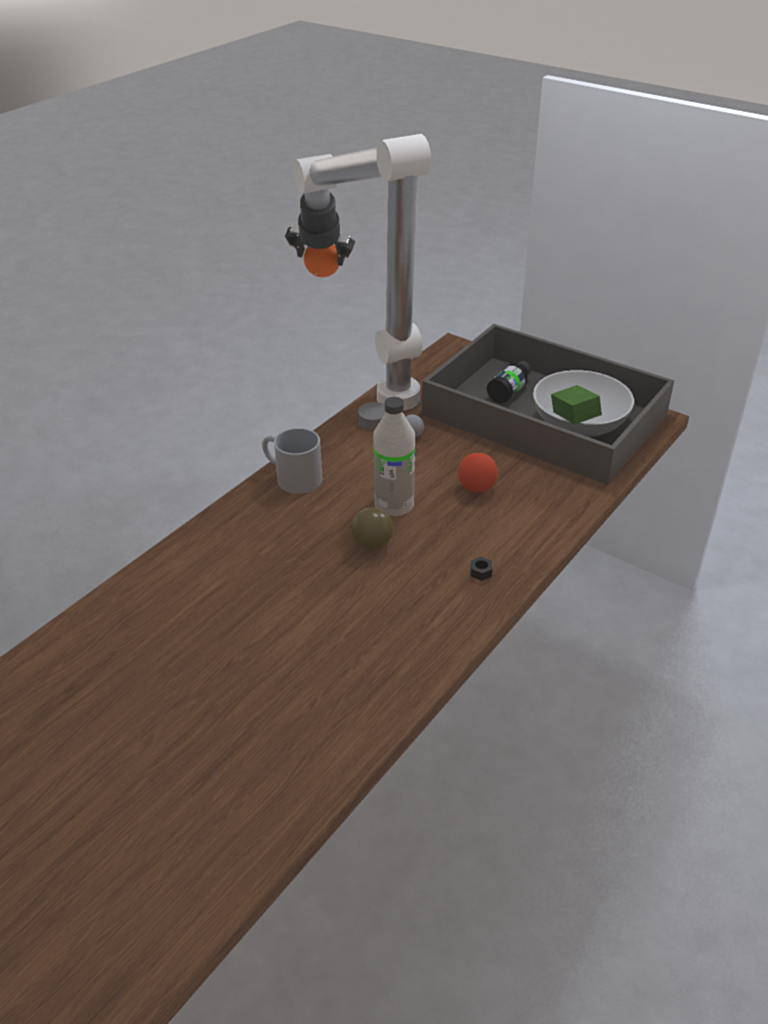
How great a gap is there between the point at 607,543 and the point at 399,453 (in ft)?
3.98

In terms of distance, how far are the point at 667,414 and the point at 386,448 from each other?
616mm

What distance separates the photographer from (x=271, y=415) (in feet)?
10.22

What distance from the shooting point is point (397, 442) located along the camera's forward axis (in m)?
1.50

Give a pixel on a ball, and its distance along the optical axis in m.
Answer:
(372,528), 1.482 m

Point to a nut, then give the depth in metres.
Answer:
(483, 571), 1.461 metres

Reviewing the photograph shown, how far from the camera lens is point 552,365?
6.215 feet

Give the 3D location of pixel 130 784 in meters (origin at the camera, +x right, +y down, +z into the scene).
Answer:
(-0.314, 0.338, 1.196)

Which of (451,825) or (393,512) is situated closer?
(393,512)

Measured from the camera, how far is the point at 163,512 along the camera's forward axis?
274.1 centimetres

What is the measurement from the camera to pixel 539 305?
7.550 ft

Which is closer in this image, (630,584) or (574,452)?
(574,452)

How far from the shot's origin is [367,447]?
5.707ft

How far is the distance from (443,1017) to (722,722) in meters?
0.91

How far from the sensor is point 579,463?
5.443ft

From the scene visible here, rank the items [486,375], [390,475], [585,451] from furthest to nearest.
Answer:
[486,375] → [585,451] → [390,475]

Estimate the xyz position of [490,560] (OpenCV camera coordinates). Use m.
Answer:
(0.163, 0.074, 1.480)

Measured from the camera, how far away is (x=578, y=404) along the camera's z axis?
1658 mm

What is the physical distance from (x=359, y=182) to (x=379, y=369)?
5.654 feet
